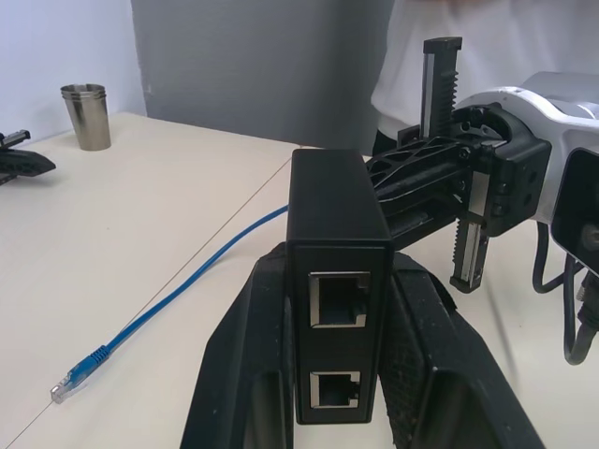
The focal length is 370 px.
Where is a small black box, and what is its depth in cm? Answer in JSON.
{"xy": [340, 243], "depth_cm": 7.0}
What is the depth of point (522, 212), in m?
0.141
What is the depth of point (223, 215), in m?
0.427
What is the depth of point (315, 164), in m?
0.100
